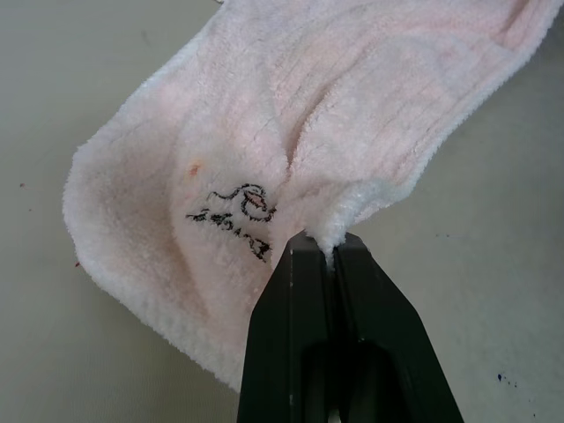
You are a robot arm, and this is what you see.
Work out how far the spot at (428, 127) is from the camera's viewpoint.
=> Approx. 14.5 centimetres
distance the spot at (353, 152) and the spot at (324, 159)
=> Approx. 1.2 centimetres
In three-dimensional space, how far apart are the spot at (428, 127) and the spot at (92, 181)?
=> Approx. 13.4 centimetres
